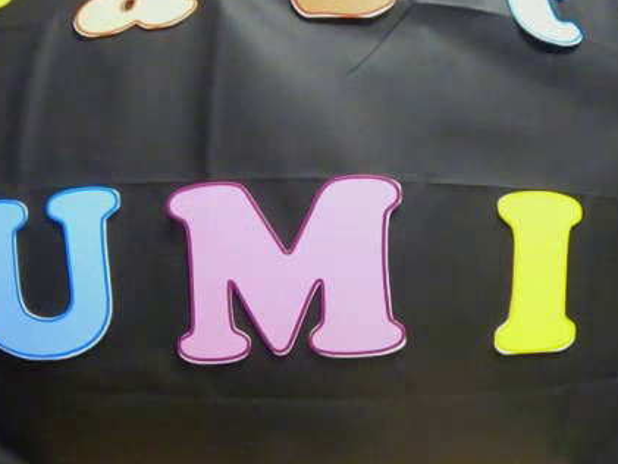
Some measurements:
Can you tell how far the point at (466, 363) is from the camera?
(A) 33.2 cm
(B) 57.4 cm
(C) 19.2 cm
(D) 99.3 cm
(B)
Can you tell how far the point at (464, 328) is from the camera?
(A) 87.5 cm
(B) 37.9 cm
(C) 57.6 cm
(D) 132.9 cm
(C)
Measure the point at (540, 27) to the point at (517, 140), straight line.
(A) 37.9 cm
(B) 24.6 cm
(B)
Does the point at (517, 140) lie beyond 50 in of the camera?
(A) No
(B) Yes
(A)
